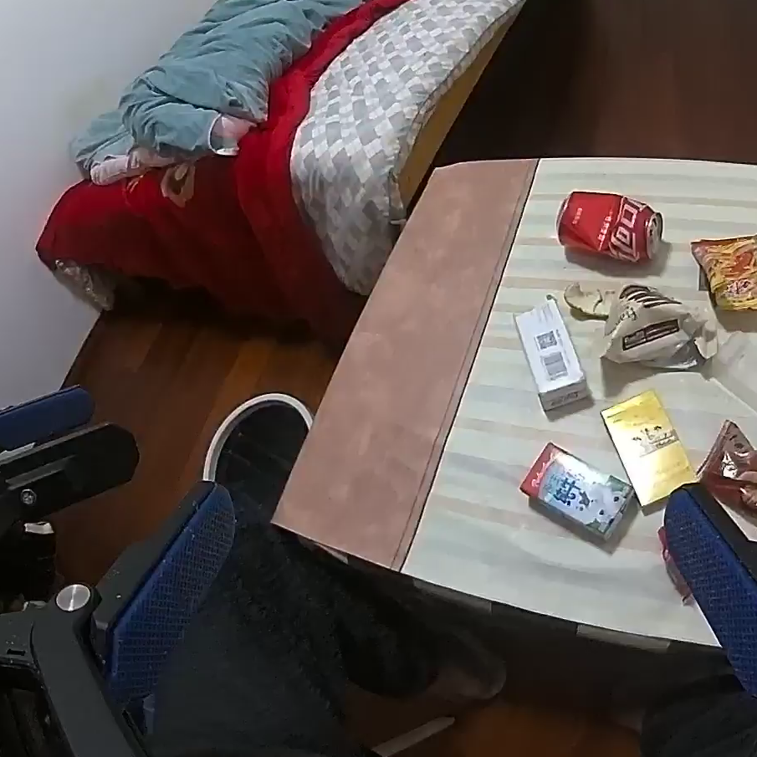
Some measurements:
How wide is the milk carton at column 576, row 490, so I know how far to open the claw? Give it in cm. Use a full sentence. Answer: The milk carton at column 576, row 490 has a width of 5.2 cm.
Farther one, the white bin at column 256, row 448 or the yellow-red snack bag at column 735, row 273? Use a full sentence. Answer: For the white bin at column 256, row 448 versus the yellow-red snack bag at column 735, row 273, the deeper object is the white bin.
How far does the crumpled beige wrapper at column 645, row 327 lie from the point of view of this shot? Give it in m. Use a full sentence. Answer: Looking through the camera, the crumpled beige wrapper at column 645, row 327 is about 0.440 m away.
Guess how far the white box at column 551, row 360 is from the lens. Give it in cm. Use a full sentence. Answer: The distance from the camera to the white box at column 551, row 360 is 46.7 cm.
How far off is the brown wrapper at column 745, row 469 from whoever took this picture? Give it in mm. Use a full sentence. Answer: The range from the camera to the brown wrapper at column 745, row 469 is 355 mm.
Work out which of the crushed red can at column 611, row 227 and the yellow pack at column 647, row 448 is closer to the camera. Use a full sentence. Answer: For the crushed red can at column 611, row 227 versus the yellow pack at column 647, row 448, closer to the camera is the yellow pack.
